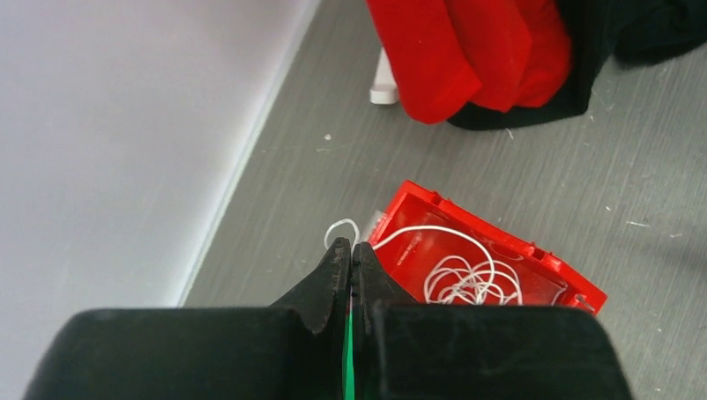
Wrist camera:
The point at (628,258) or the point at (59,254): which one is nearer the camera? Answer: The point at (628,258)
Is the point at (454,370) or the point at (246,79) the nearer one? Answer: The point at (454,370)
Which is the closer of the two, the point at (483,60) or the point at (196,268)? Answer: The point at (483,60)
